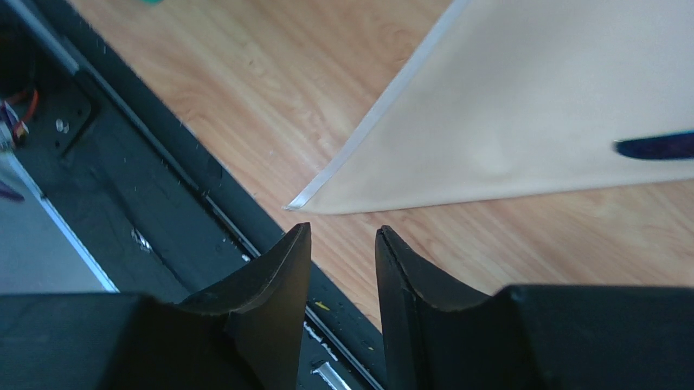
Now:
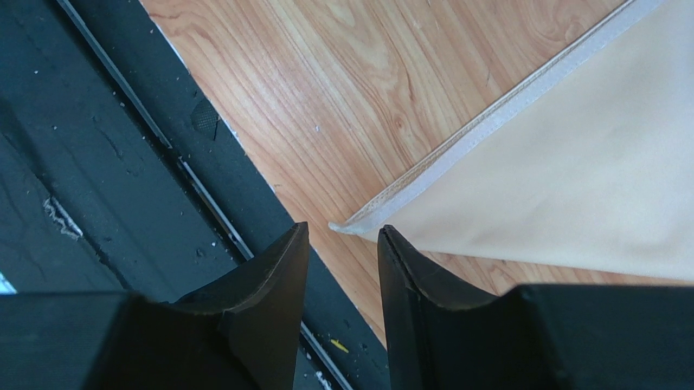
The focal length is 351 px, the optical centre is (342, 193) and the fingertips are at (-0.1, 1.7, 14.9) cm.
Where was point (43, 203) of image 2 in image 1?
[131, 233]
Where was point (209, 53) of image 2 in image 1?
[207, 126]
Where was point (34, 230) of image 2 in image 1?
[127, 251]
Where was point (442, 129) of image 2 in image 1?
[344, 132]
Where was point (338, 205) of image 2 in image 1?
[290, 195]
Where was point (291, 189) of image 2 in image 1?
[263, 193]
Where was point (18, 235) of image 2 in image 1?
[119, 256]
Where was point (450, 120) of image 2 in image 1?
[348, 125]
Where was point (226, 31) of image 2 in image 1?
[214, 110]
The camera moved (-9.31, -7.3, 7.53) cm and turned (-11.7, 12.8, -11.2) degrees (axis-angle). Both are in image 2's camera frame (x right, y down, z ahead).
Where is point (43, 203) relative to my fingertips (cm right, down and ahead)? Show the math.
In image 1: (131, 233)
Lens distortion: small
Corrected for the turn = (131, 233) rotated by (11.7, -12.8, 11.2) degrees = (5, 103)
Disparity in y = 103 - 203 = -100 px
Pixels from centre = 103 - 193 = -90 px
Depth = (focal length * move down - pixels from centre * move ahead) / disparity = (351 * (-7.3) - (-90) * 7.53) / (-100) = (-2562.3 - (-677.7)) / (-100) = -1884.6 / (-100) = 18.8 cm
Right of the camera ~ -16.3 cm
Down from the camera ~ 0.5 cm
Offset = (right, down, depth) - fingertips = (-16.3, 0.5, 18.8) - (-0.1, 1.7, 14.9) = (-16.2, -1.2, 3.9) cm
Between the fingers? no
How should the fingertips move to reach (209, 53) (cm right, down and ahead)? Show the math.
In image 1: (207, 126)
Lens distortion: small
Corrected for the turn = (207, 126) rotated by (11.7, -12.8, 11.2) degrees = (119, -6)
Disparity in x = 119 - 209 = -90 px
Pixels from centre = 119 - 342 = -223 px
Depth = (focal length * move right - pixels from centre * move ahead) / disparity = (351 * (-9.31) - (-223) * 7.53) / (-90) = (-3267.81 - (-1679.19)) / (-90) = -1588.62 / (-90) = 17.7 cm
Right of the camera = (x - centre x) * depth / focal length = (209 - 342) * 17.7 / 351 = -6.7 cm
Down from the camera = (y - centre y) * depth / focal length = (53 - 193) * 17.7 / 351 = -7.1 cm
Offset = (right, down, depth) - fingertips = (-6.7, -7.1, 17.7) - (-0.1, 1.7, 14.9) = (-6.6, -8.8, 2.8) cm
Between the fingers? no
